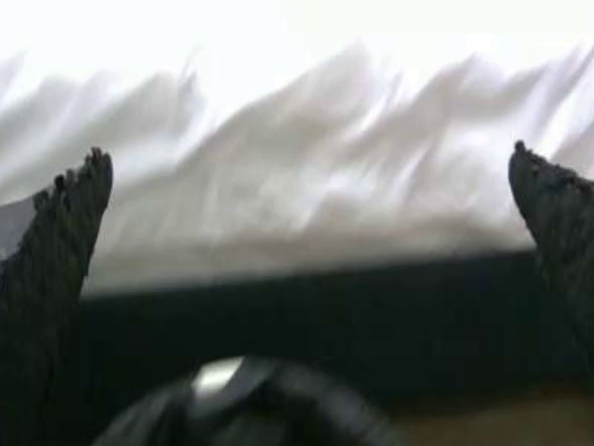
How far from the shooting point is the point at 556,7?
1.508 feet

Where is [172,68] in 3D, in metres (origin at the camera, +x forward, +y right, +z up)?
(0.442, -0.115, 0.107)

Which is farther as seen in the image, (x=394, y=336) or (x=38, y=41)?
(x=394, y=336)

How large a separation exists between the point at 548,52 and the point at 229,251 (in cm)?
32.7

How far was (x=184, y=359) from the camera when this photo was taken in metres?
0.519

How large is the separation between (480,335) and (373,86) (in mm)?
283

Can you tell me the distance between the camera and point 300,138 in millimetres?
460

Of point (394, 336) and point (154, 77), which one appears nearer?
point (154, 77)

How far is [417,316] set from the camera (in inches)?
22.28

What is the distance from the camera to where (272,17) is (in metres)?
0.488

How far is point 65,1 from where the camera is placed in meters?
0.486

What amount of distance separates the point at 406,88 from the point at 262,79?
5.28 inches

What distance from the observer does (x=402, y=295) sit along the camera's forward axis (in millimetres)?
547

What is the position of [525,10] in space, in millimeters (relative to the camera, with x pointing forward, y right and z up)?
(459, 214, 150)

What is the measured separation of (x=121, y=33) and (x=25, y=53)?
0.089 metres

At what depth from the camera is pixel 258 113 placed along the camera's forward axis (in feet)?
1.462

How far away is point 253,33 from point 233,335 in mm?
232

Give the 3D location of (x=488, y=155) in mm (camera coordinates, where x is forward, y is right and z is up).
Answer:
(464, 179, 48)

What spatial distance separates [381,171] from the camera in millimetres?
468

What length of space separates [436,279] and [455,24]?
0.672 feet
